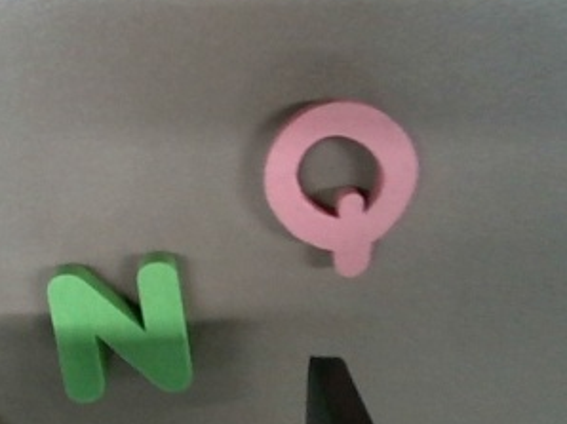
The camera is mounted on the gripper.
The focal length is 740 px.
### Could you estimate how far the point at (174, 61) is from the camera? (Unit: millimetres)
160 millimetres

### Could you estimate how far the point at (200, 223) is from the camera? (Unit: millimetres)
171 millimetres

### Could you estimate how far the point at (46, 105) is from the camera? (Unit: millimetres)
158 millimetres

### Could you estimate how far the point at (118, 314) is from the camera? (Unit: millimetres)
168 millimetres

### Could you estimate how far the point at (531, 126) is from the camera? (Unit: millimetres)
175 millimetres

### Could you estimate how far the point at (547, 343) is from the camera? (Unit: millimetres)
191 millimetres

